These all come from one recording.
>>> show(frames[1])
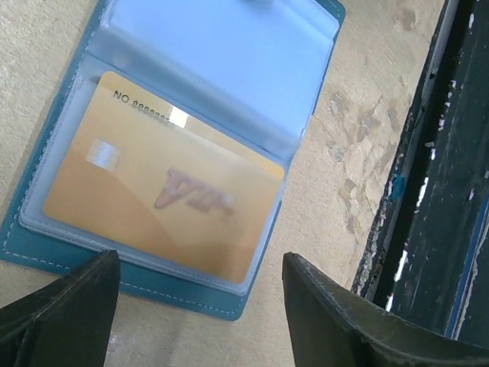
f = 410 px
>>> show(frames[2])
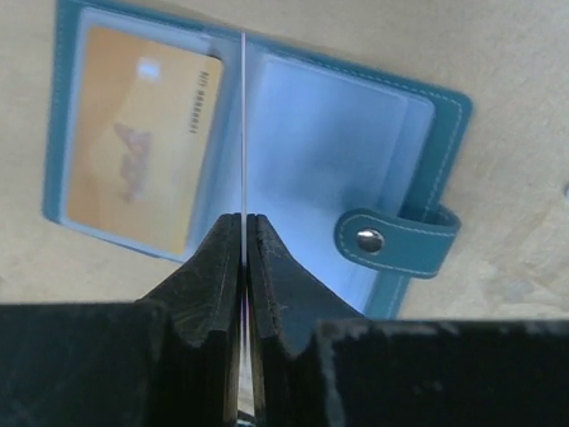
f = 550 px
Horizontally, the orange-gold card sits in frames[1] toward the left.
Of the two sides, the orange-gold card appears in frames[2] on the left.
